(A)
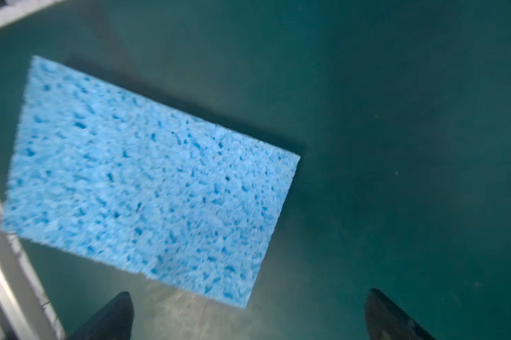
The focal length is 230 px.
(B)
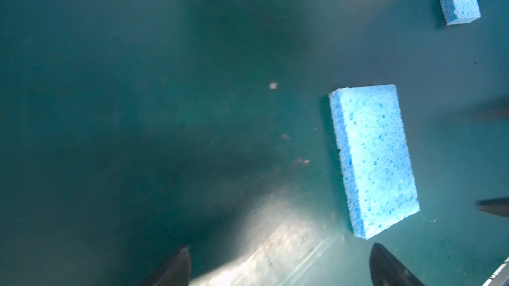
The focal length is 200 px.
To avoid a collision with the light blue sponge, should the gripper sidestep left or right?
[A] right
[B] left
B
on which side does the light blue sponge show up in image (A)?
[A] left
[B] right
A
